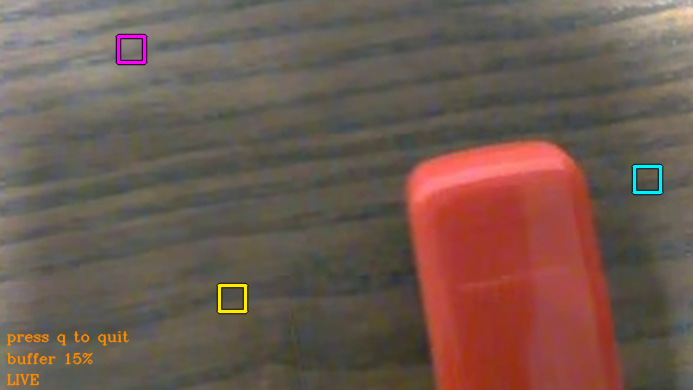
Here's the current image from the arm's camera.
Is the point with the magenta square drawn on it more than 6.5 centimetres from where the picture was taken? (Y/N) Y
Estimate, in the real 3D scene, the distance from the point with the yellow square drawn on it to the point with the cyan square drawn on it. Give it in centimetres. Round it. 7
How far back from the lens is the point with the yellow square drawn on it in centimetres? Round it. 12
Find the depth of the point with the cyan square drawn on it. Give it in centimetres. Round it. 11
